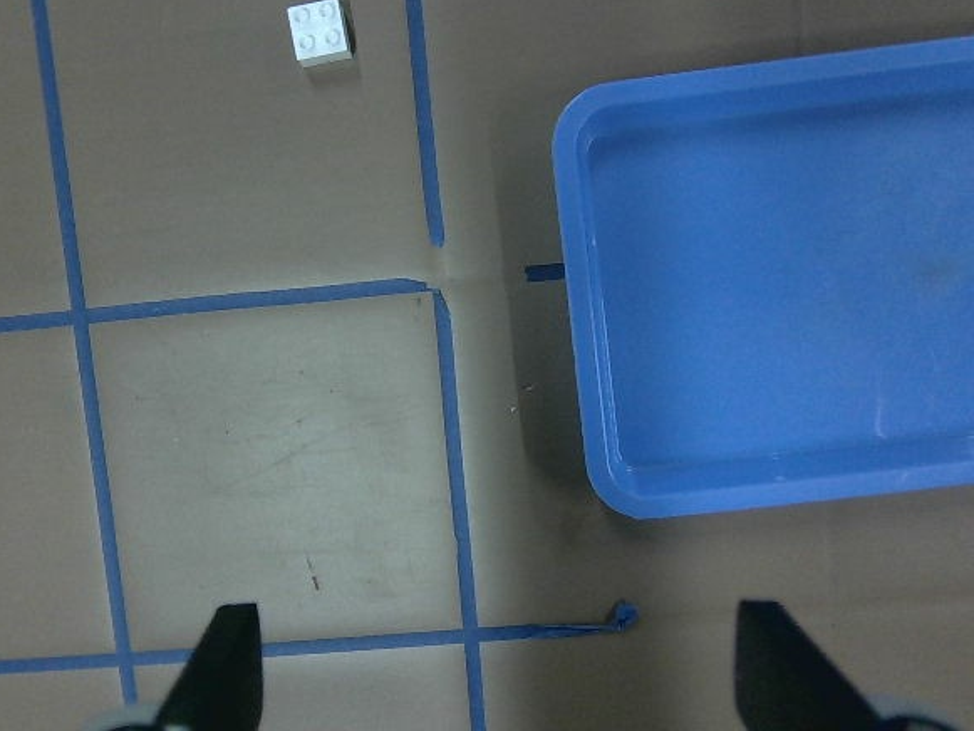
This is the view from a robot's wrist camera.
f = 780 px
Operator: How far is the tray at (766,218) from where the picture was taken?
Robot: 19.4 in
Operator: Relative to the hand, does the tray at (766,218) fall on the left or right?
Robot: right
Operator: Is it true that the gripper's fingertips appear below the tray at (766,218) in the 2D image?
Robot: yes
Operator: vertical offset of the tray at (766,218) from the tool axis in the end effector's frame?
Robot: up 3.7 in
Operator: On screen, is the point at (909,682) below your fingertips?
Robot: yes
